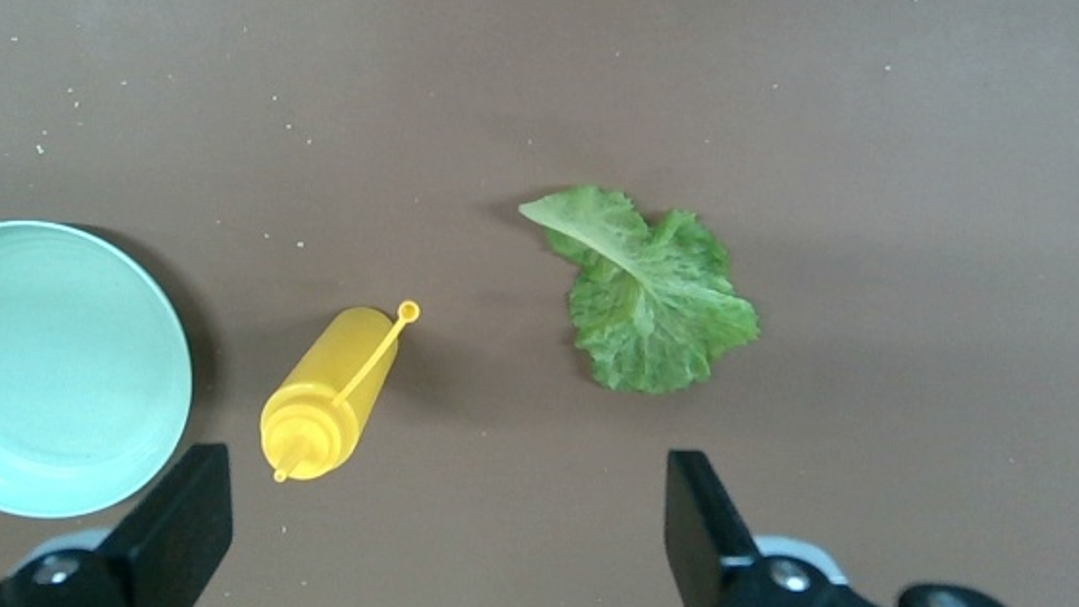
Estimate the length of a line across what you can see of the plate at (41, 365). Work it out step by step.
Physical size ≈ 19.7 cm
Opposite edges: (38, 221), (38, 515)
Size in pixels = 515 − 221 = 294 px
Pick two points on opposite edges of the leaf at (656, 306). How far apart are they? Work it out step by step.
Physical size ≈ 13.9 cm
Opposite edges: (607, 190), (689, 383)
Size in pixels = √((689 − 607)² + (383 − 190)²) = 210 px
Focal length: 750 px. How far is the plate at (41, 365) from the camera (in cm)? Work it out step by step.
Depth = focal length × physical size / size in pixels = 750 × 19.7 / 294 = 50.3 cm
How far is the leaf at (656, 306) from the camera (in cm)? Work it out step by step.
Depth = focal length × physical size / size in pixels = 750 × 13.9 / 210 = 49.6 cm
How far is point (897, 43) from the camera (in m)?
0.469
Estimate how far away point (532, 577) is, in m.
0.517
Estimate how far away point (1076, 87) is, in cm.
47.3
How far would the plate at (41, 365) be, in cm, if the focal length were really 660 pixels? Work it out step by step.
Depth = focal length × physical size / size in pixels = 660 × 19.7 / 294 = 44.2 cm
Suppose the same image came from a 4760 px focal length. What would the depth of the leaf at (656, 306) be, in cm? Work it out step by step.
Depth = focal length × physical size / size in pixels = 4760 × 13.9 / 210 = 315.1 cm
